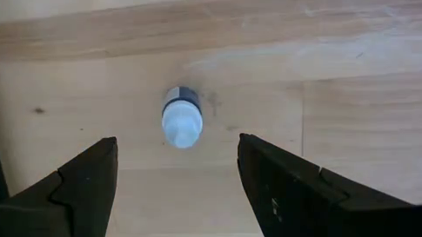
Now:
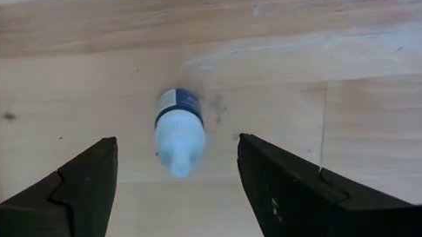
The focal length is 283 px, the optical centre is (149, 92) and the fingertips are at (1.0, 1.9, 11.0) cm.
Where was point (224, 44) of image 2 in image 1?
[218, 50]
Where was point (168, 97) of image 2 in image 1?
[173, 92]
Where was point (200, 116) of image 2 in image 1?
[199, 109]
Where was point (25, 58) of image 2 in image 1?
[56, 61]
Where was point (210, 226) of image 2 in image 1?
[207, 211]
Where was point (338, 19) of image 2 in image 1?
[310, 30]
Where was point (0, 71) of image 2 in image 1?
[34, 72]
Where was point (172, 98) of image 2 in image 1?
[176, 92]
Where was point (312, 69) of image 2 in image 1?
[291, 71]
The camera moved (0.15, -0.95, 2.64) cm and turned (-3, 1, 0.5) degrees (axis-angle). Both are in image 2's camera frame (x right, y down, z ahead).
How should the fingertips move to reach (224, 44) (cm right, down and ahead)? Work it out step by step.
Same point in image 1: (218, 50)
Lens distortion: small
Without the rotation = (218, 50) rotated by (3, -1, -0.5) degrees = (213, 34)
Shift in x = 213 - 224 = -11 px
Pixels from centre = 213 - 149 = 64 px
Depth = (focal length * move right - pixels from centre * move ahead) / shift = (283 * 0.15 - 64 * 2.64) / (-11) = (42.45 - 168.96) / (-11) = -126.51 / (-11) = 11.5 cm
Right of the camera = (x - centre x) * depth / focal length = (224 - 149) * 11.5 / 283 = 3.0 cm
Down from the camera = (y - centre y) * depth / focal length = (44 - 92) * 11.5 / 283 = -2.0 cm
From the fingertips = (right, down, depth) - fingertips = (3.0, -2.0, 11.5) - (1.0, 1.9, 11.0) = (2.0, -3.9, 0.5) cm
Between the fingers? no
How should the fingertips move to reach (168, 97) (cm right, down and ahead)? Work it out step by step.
Same point in image 1: (173, 92)
Lens distortion: small
Without the rotation = (173, 92) rotated by (3, -1, -0.5) degrees = (168, 77)
Shift in y = 77 - 97 = -20 px
Pixels from centre = 77 - 92 = -15 px
Depth = (focal length * move down - pixels from centre * move ahead) / shift = (283 * (-0.95) - (-15) * 2.64) / (-20) = (-268.85 - (-39.6)) / (-20) = -229.25 / (-20) = 11.5 cm
Right of the camera = (x - centre x) * depth / focal length = (168 - 149) * 11.5 / 283 = 0.8 cm
Down from the camera = (y - centre y) * depth / focal length = (97 - 92) * 11.5 / 283 = 0.2 cm
From the fingertips = (right, down, depth) - fingertips = (0.8, 0.2, 11.5) - (1.0, 1.9, 11.0) = (-0.2, -1.7, 0.5) cm
Between the fingers? maybe
